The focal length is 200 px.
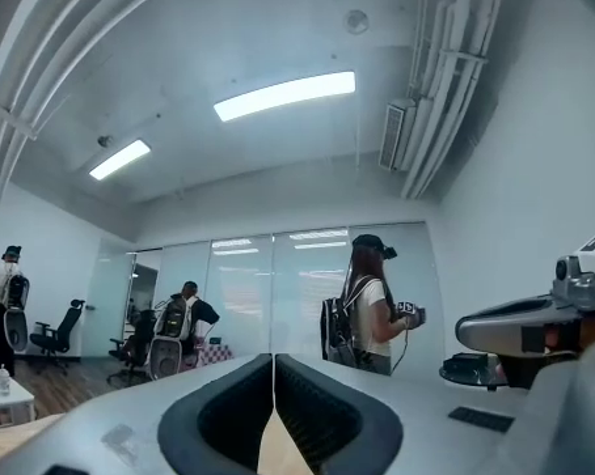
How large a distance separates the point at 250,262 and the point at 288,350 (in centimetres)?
133.0

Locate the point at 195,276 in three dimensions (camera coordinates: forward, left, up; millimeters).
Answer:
(2859, 1620, -615)

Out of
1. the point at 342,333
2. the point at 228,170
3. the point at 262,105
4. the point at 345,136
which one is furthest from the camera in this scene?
the point at 228,170

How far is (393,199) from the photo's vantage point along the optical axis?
2705 mm

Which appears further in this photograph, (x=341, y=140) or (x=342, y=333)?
(x=341, y=140)

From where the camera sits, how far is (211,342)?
2.227 meters

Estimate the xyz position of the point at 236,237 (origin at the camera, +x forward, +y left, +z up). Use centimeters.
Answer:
(297.0, 93.9, 1.0)

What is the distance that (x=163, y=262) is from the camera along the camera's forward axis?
3.094 metres

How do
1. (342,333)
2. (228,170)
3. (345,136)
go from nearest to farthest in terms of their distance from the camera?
(342,333) → (345,136) → (228,170)

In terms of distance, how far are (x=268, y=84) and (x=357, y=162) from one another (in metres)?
1.402

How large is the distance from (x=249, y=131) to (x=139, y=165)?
76.45 inches

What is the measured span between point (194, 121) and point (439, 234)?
3.449 metres

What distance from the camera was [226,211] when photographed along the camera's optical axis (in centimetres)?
317.6

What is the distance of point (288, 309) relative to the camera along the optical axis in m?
2.461

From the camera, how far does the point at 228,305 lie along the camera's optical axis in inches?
102.07

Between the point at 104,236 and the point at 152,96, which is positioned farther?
the point at 104,236

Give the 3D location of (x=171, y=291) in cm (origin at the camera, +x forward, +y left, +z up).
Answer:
(283.1, 211.8, -88.2)

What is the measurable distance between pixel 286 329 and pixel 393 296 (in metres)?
1.407

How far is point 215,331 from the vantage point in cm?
246.1

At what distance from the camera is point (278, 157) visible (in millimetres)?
2857

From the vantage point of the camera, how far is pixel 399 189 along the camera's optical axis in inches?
107.89

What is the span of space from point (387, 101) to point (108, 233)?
192.44 inches

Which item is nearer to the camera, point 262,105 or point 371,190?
point 262,105
